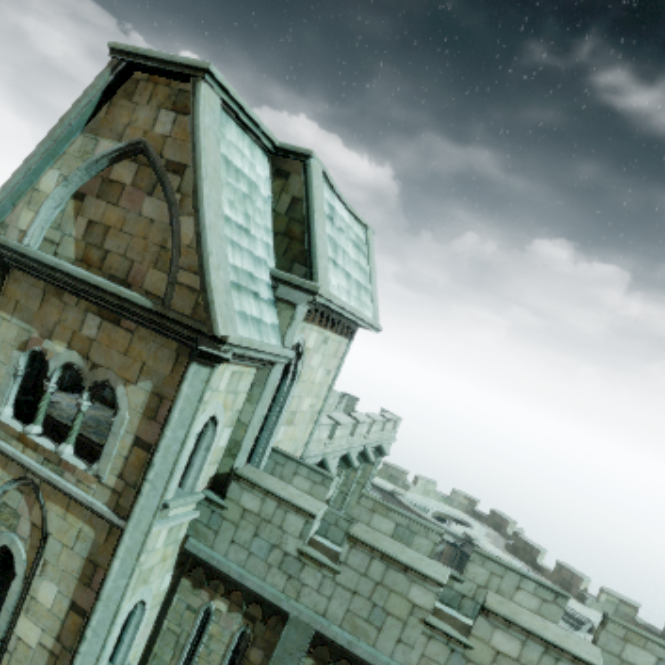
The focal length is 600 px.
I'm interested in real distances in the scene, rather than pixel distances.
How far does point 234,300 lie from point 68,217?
4.29 meters

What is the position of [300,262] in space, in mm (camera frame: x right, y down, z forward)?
(-816, -1587, 13936)

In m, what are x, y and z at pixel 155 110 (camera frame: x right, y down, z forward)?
(-3.54, -4.37, 11.72)

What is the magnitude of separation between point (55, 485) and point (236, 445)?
4.03m

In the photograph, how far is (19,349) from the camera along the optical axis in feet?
40.7

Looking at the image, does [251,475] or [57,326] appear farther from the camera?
[251,475]

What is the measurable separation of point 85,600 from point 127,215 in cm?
781

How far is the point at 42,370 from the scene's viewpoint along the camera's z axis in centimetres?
1480

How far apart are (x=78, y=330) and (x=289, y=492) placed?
225 inches

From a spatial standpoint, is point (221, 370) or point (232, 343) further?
point (221, 370)

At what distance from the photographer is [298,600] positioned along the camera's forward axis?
40.8 ft

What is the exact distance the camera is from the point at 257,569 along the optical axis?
1275 centimetres

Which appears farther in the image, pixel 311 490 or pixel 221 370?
pixel 311 490

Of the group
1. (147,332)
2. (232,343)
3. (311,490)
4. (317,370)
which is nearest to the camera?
(232,343)

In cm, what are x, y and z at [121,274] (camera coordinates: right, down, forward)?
(-433, -119, 1184)

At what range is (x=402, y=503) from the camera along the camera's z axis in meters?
46.8

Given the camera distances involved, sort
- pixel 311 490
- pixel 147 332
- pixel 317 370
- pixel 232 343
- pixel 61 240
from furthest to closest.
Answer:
pixel 317 370
pixel 311 490
pixel 61 240
pixel 147 332
pixel 232 343

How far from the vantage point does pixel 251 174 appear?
13296mm

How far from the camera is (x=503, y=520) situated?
166ft

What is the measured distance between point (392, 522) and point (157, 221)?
9.43 metres

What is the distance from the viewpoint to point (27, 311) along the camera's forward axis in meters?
12.5

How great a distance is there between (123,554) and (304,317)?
23.2 ft

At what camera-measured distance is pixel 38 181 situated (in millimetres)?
12349
